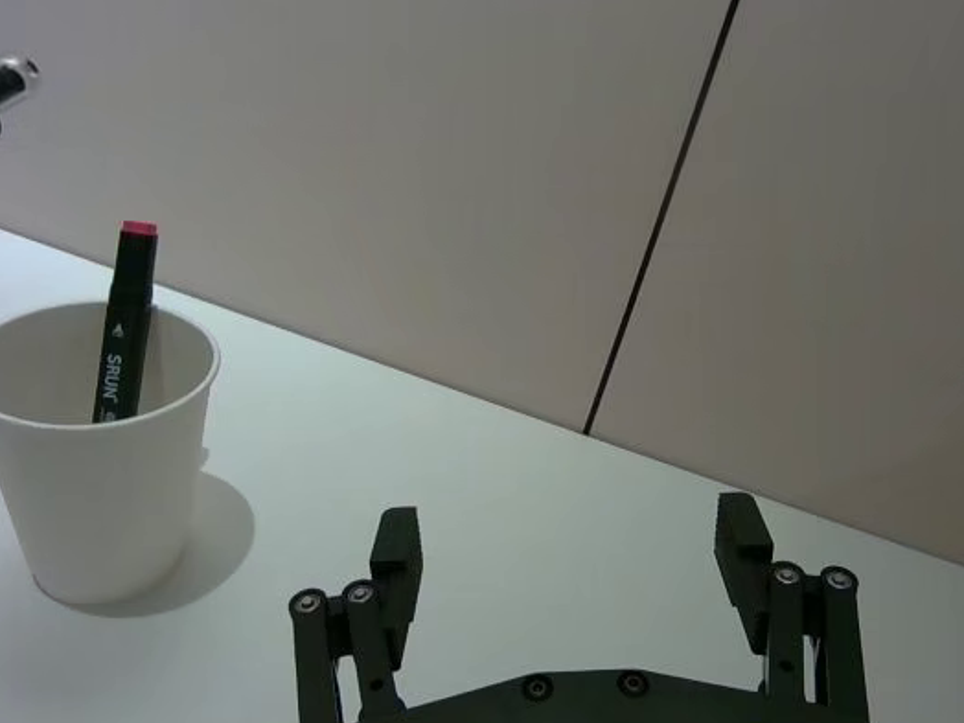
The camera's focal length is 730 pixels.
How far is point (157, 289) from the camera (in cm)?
58.0
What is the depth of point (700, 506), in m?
0.540
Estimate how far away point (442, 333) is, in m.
0.567
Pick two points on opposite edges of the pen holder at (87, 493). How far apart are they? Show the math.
Physical size ~ 14.3 cm
Edges: (92, 304), (92, 602)
Size in the image = 602 - 304 = 298 px
